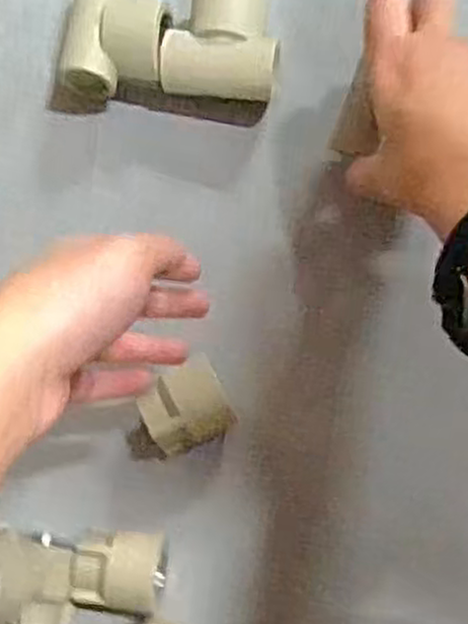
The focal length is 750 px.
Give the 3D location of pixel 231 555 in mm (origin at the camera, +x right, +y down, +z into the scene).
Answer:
(-1, 142, 426)

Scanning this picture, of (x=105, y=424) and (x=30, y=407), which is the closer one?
(x=30, y=407)

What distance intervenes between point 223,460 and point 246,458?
0.013 m

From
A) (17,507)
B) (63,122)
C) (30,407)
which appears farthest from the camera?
(63,122)

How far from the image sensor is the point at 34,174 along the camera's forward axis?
458mm

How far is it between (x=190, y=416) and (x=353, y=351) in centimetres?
10.7

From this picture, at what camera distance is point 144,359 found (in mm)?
329

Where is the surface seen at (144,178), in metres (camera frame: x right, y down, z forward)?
(-0.053, -0.079, 0.457)

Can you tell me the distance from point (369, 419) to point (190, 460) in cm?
10.7

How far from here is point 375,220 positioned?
1.428ft

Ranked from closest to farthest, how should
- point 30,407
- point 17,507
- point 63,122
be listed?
point 30,407, point 17,507, point 63,122

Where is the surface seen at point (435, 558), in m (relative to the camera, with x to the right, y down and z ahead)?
(0.114, 0.139, 0.414)

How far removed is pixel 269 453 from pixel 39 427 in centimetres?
22.4

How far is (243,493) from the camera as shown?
0.433 meters

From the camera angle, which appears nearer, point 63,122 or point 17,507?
point 17,507

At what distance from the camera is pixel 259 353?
17.50 inches

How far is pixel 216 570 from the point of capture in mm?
424

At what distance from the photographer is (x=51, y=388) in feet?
0.769

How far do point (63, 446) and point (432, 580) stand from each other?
22.8 cm

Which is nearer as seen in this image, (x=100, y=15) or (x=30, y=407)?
(x=30, y=407)

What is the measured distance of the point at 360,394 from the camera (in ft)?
1.424

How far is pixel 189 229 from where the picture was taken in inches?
17.78

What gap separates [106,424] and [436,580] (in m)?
0.214
